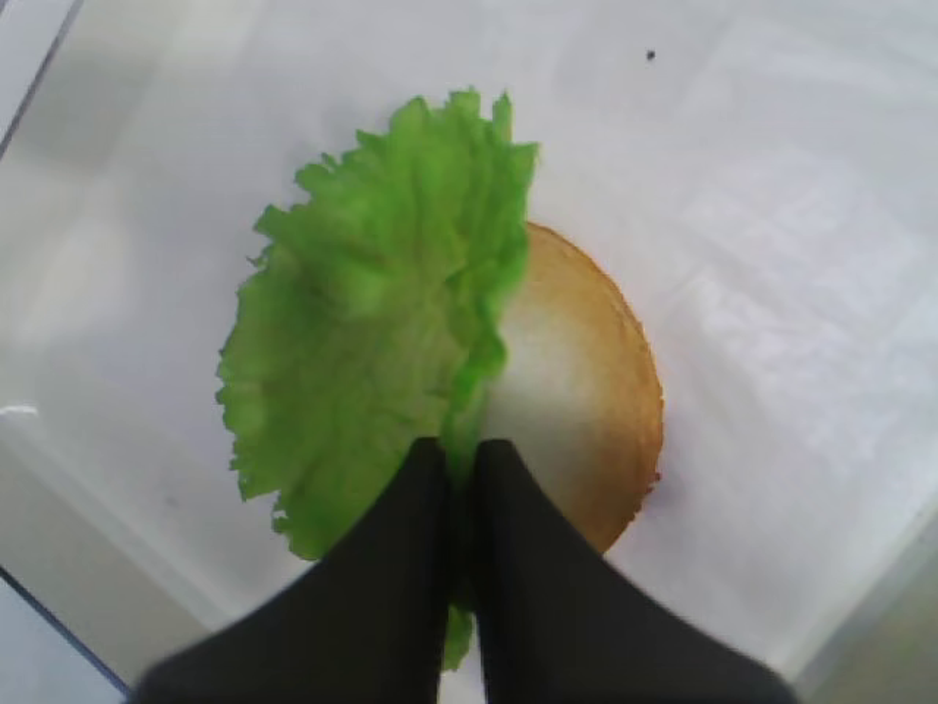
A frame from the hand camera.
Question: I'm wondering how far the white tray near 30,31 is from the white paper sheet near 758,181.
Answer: ~213 mm

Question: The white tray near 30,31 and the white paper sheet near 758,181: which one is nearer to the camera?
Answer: the white paper sheet

